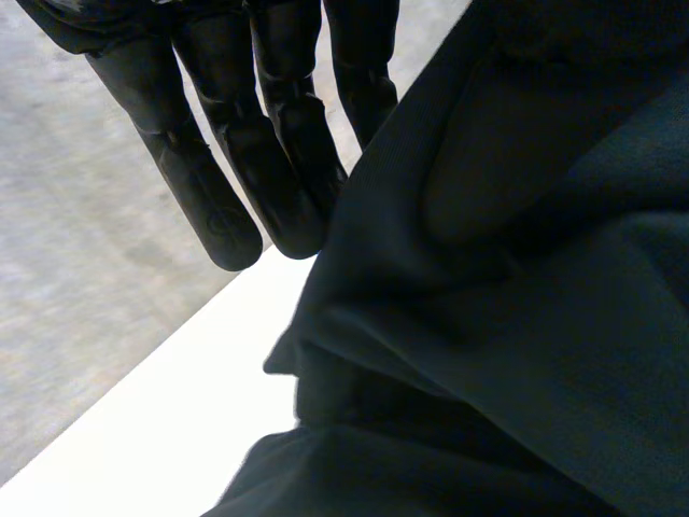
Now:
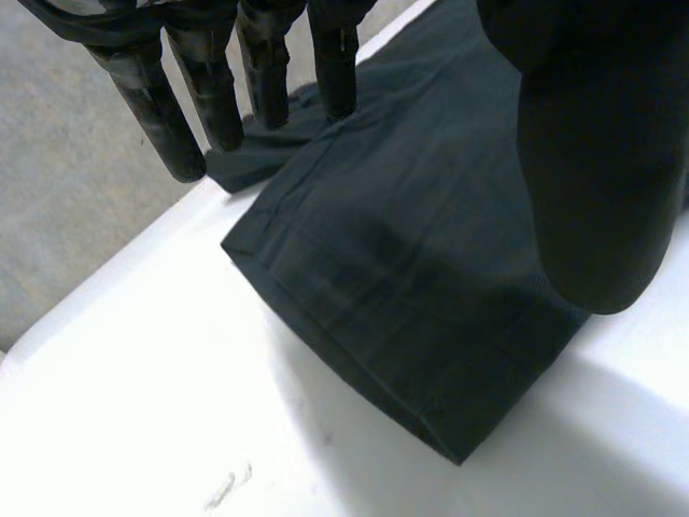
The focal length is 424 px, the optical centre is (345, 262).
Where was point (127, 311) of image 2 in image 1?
out of view
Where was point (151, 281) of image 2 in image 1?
out of view
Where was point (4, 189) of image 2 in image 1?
out of view
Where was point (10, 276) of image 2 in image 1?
out of view
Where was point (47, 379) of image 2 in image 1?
out of view
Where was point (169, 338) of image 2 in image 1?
out of view
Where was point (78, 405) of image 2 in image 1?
out of view
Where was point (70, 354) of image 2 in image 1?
out of view
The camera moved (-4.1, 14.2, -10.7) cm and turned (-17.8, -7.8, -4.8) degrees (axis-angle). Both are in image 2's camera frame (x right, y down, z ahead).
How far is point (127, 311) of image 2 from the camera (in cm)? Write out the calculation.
Match in image 1: out of view, so can't triangulate
Depth ≈ 41.2 cm
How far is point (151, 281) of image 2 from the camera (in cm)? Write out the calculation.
Match in image 1: out of view, so can't triangulate
Depth ≈ 44.0 cm
